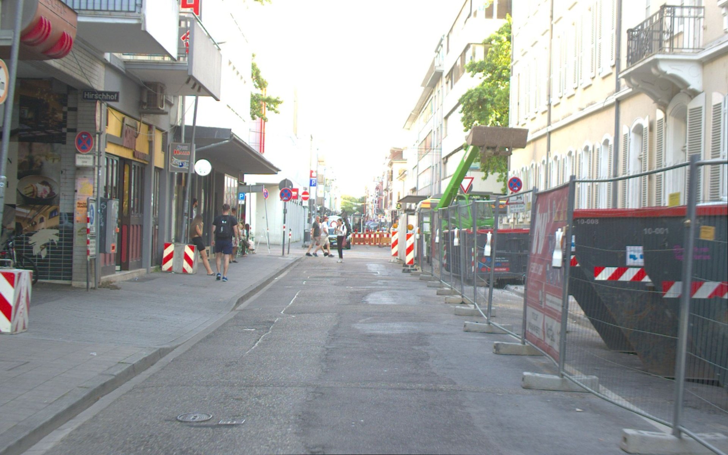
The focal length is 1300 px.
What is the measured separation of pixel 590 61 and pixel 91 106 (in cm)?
1926

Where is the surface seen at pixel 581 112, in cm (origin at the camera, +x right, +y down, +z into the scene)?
(696, -348, 4112)

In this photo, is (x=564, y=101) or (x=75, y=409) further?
(x=564, y=101)

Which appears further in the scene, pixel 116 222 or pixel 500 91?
pixel 500 91

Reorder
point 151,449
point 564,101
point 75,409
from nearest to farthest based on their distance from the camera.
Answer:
1. point 151,449
2. point 75,409
3. point 564,101

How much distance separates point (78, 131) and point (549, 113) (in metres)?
26.3

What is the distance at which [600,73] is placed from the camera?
38439 millimetres

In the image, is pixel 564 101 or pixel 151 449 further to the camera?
pixel 564 101

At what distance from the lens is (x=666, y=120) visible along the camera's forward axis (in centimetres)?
2922

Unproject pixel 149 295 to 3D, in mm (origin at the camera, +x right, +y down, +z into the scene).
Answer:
(-4119, 1394, 25270)

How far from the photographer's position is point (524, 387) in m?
12.6

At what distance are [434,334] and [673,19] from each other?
9.90 m

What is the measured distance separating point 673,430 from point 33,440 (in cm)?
486

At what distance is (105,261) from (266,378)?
1217cm

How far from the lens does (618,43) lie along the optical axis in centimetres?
3561

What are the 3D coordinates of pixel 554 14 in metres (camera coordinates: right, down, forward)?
(7.10, -7.65, 47.93)

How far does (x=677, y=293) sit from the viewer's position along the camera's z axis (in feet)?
36.8

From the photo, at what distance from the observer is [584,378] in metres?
13.8

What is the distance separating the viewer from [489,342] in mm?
17979

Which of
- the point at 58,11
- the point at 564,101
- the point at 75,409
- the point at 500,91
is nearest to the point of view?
the point at 75,409

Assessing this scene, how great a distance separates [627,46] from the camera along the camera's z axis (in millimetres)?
33893

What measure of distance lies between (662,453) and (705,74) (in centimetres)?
1786

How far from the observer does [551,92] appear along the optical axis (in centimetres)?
4806
